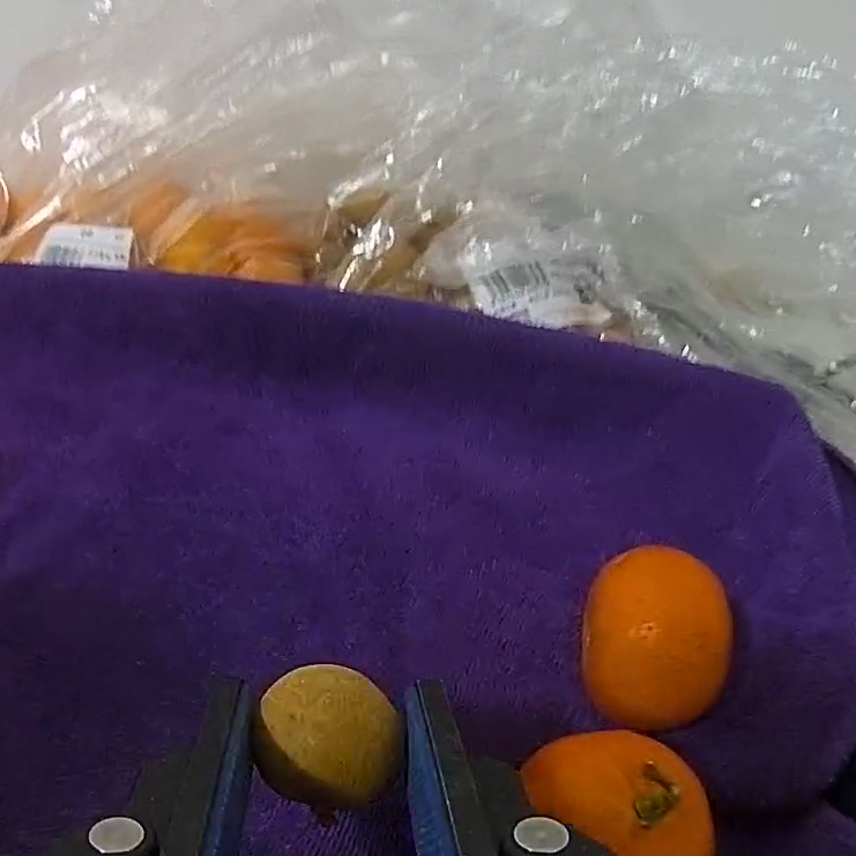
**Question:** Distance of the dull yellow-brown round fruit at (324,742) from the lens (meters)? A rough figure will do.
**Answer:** About 0.11 m from the camera.

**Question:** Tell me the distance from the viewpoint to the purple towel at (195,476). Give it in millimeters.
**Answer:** The camera is 208 mm from the purple towel at (195,476).

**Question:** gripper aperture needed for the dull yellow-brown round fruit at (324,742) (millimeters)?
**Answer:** Probably around 24 mm.

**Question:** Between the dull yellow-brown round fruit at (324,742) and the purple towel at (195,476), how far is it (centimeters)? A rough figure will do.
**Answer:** It's about 12 cm.

